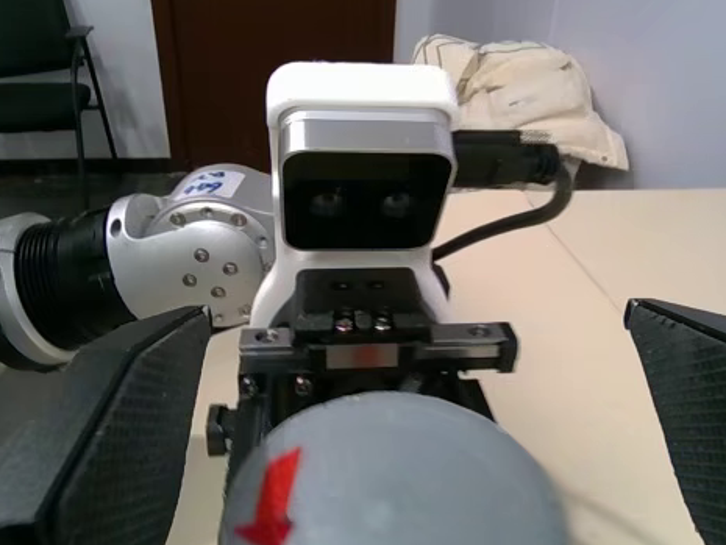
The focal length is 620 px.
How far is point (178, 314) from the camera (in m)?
0.093
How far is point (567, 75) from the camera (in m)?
1.201
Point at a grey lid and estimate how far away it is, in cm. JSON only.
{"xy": [427, 541], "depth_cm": 8.4}
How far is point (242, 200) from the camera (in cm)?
23.9
